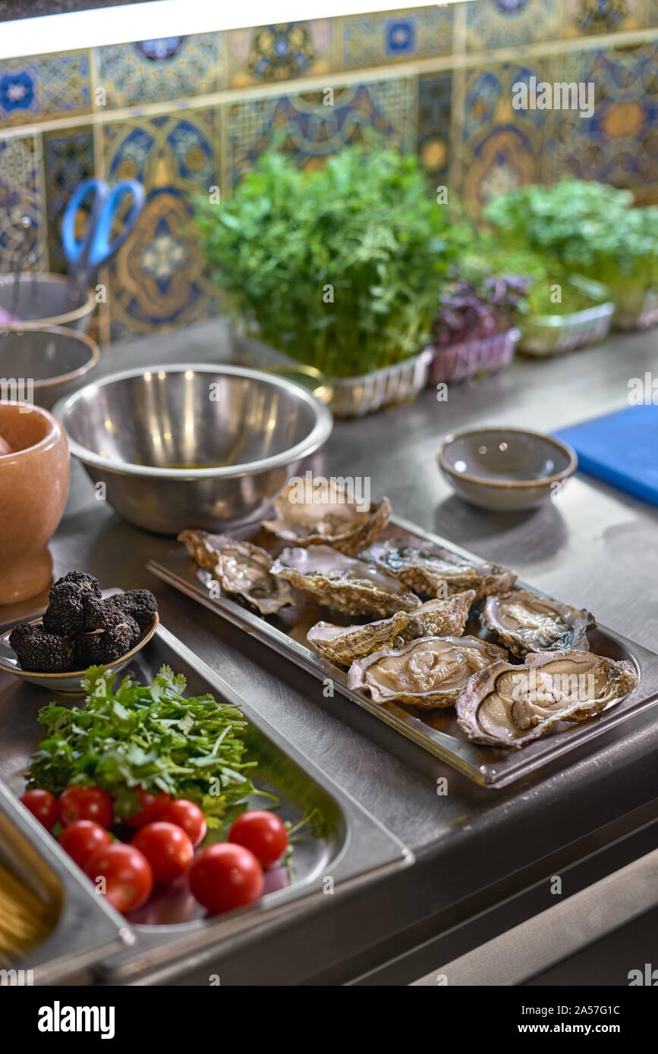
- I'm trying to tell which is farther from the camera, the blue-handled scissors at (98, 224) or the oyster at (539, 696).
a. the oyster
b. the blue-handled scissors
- b
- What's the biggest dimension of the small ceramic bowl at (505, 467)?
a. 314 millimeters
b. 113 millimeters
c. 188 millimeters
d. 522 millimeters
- b
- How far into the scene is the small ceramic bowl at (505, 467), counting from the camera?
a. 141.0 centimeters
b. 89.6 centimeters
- a
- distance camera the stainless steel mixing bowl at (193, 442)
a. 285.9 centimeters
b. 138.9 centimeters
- b
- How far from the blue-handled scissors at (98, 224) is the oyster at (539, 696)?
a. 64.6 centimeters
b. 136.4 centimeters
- a
